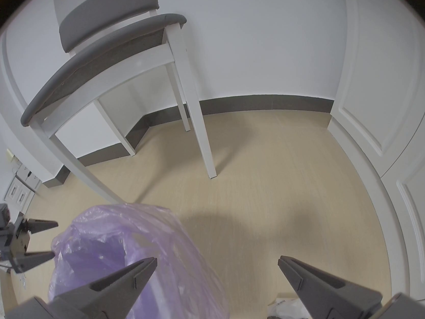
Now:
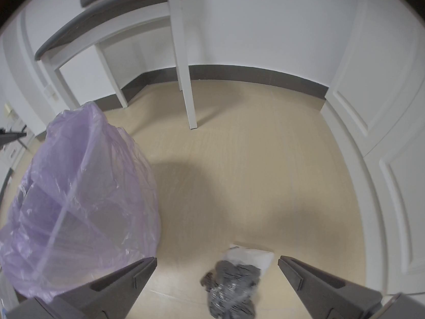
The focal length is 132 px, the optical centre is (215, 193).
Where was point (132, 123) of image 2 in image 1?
[145, 174]
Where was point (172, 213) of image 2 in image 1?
[214, 276]
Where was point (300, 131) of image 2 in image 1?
[316, 159]
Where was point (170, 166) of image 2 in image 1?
[200, 225]
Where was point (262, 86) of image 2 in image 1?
[265, 112]
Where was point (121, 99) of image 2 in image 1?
[128, 147]
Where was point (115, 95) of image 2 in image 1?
[120, 144]
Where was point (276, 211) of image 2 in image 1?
[311, 255]
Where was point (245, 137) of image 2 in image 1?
[267, 180]
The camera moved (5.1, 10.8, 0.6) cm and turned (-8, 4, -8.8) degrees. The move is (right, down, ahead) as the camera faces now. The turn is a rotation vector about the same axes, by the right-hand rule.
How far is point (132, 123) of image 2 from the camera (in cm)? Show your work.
Match in image 1: (145, 174)
Lens distortion: too large to triangulate
Depth by eye ≈ 48.4 cm
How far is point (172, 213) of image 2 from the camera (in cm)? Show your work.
Match in image 1: (214, 276)
Lens distortion: too large to triangulate
Depth by eye ≈ 31.1 cm
